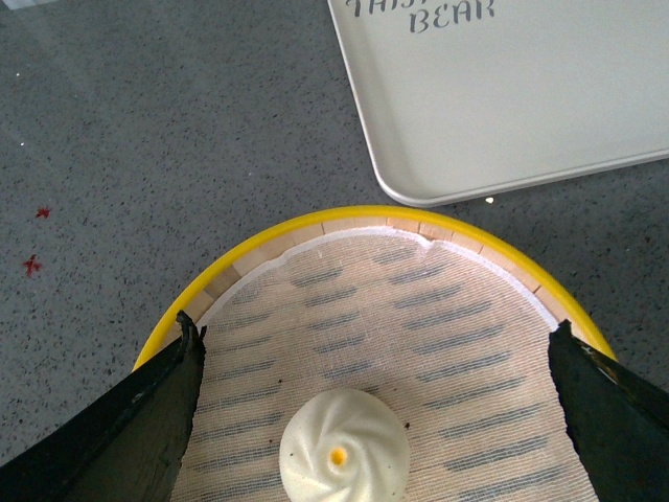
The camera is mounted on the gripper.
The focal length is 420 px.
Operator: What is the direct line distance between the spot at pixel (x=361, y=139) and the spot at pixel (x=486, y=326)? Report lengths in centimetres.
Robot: Looks like 16.6 centimetres.
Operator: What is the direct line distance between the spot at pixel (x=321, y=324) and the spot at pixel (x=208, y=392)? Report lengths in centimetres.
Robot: Looks like 6.8 centimetres.
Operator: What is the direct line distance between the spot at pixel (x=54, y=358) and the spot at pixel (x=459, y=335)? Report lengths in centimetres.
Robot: Looks like 24.6 centimetres.
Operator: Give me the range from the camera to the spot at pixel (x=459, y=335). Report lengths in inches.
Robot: It's about 8.5 inches away.
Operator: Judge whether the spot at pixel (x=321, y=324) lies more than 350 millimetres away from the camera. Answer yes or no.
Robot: no
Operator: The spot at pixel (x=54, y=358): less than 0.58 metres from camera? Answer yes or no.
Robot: yes
